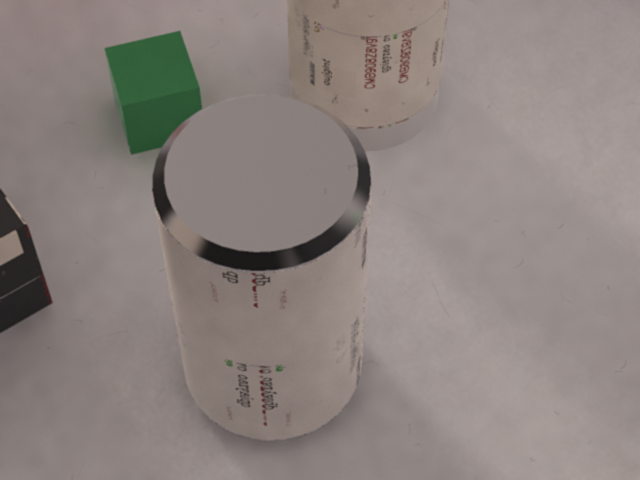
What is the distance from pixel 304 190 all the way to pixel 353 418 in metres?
0.12

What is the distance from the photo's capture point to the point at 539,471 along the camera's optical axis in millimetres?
480

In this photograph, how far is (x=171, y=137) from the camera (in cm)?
41.3

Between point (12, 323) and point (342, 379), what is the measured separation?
0.13 meters

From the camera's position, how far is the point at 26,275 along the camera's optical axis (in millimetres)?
495

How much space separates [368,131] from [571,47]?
108 millimetres

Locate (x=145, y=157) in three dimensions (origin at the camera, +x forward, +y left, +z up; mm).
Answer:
(558, 72, 34)

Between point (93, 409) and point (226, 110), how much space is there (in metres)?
0.14

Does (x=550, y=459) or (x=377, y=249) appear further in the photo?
(x=377, y=249)

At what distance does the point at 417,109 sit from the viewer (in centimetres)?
54.9

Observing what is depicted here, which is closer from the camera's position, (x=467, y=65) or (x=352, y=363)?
(x=352, y=363)

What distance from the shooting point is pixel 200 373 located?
18.11 inches

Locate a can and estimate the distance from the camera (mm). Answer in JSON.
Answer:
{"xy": [266, 261], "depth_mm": 387}

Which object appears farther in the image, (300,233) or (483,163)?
(483,163)

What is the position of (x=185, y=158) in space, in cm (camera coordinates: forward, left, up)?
(40.5, 4.0, 2.5)

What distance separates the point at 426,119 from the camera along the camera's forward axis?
563 mm

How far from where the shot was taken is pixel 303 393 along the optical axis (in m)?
0.46

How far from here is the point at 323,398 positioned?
1.533 ft
